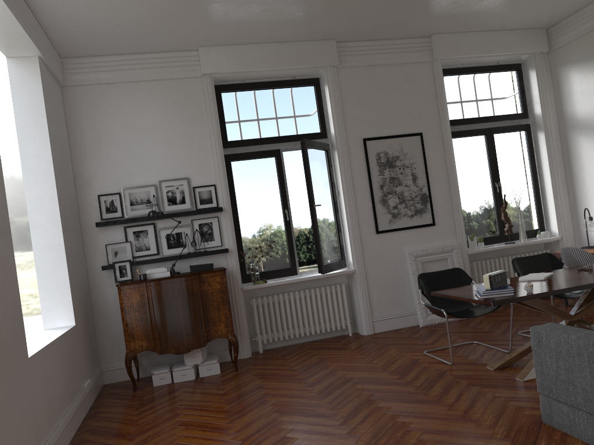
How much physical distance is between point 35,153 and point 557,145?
704 cm

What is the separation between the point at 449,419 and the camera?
12.2 feet

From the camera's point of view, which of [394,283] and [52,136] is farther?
[394,283]

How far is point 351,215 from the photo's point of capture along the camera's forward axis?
696 cm

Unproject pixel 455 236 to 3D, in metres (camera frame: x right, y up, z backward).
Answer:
(2.26, -0.03, -7.31)

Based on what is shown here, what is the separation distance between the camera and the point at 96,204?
6.28m

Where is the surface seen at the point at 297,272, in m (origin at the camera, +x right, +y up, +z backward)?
(0.01, -0.53, -7.07)

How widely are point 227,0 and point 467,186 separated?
4.38 meters

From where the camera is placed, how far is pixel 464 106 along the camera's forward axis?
773 centimetres

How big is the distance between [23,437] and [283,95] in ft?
17.2

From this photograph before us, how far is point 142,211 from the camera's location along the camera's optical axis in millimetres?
6361

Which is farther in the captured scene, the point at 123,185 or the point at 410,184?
the point at 410,184

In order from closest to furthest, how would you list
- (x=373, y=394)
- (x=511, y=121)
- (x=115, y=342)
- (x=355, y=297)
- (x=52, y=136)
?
(x=373, y=394) → (x=52, y=136) → (x=115, y=342) → (x=355, y=297) → (x=511, y=121)

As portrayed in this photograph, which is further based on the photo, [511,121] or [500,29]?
[511,121]

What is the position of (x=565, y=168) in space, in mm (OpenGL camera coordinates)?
(4032, 975, -7730)

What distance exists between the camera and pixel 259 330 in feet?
22.3

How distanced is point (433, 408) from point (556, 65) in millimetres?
5991

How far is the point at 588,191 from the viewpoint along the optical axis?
7.36 metres

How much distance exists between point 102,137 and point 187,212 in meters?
1.39

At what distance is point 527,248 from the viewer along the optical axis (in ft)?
26.2

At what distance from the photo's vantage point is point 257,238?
22.9 feet

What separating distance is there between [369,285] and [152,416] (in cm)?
338

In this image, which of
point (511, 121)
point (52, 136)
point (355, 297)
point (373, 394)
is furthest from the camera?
point (511, 121)
